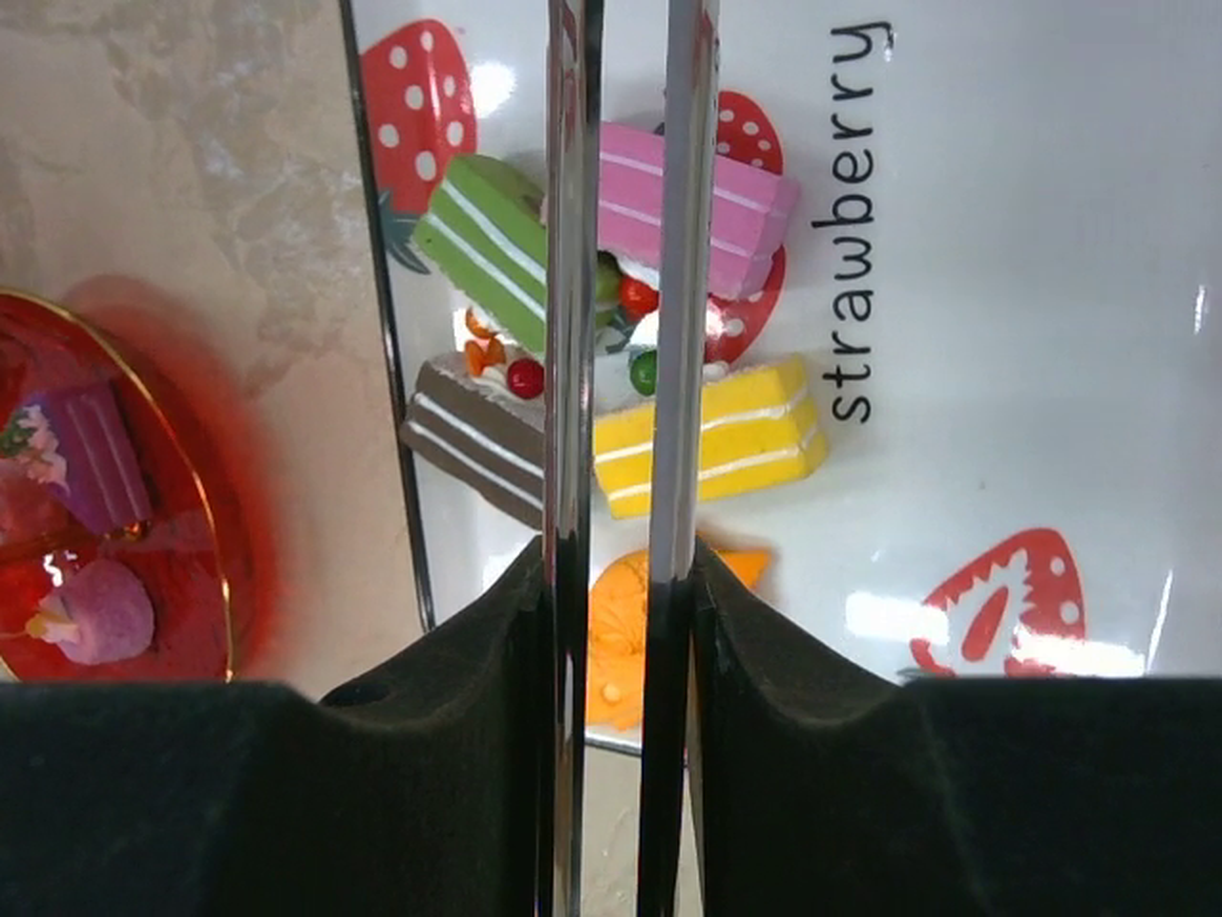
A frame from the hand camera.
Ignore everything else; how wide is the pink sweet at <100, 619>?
It measures about 52 mm.
